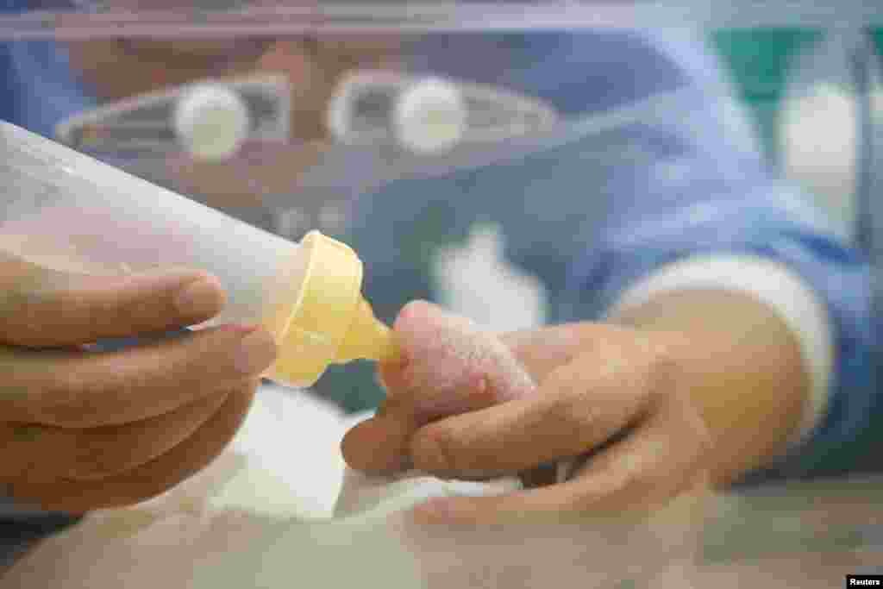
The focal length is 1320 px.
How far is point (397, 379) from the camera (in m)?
0.483
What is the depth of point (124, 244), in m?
0.457
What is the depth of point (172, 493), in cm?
52.3
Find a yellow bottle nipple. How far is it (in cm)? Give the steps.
Position in the image: (323, 315)
Edges: (315, 381), (334, 241)
Apparent size = √((334 − 315)² + (381 − 241)²) = 141 px
Actual size ≈ 5.0 cm
Distance = focal length × actual size / apparent size = 1320 × 5.0 / 141 = 46.8 cm
